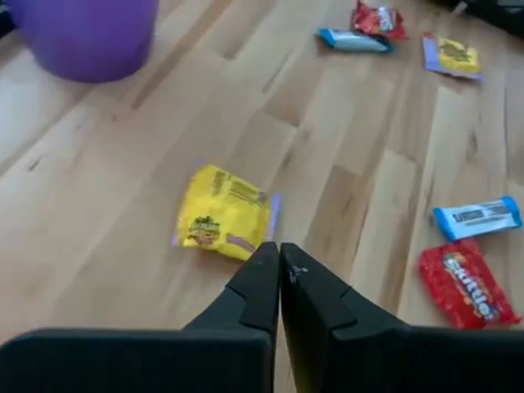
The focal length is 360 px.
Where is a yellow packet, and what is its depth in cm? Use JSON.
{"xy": [226, 223], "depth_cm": 25.3}
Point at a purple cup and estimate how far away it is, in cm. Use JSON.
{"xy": [87, 36], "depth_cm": 26.6}
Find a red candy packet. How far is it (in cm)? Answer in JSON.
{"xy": [466, 293], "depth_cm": 28.1}
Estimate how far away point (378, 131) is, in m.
0.365
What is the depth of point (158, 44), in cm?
35.5
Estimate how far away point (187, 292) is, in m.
0.246
